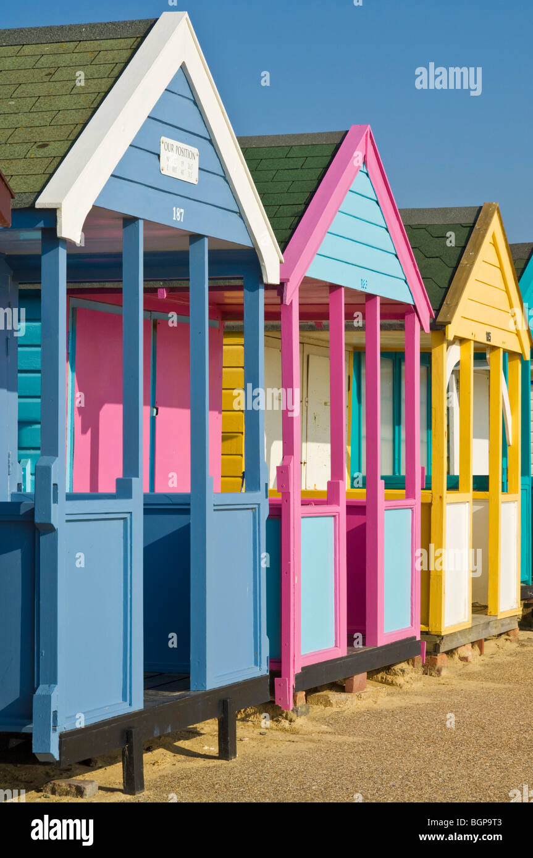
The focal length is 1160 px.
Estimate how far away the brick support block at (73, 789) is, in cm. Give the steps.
Opposite edges: (44, 785), (98, 790)
Actual size ≈ 27.1 cm
Size in the image = √((98 - 44)² + (790 - 785)²) = 54 px
Distance from the camera = focal length × actual size / size in the image = 1160 × 27.1 / 54 = 582.1 cm
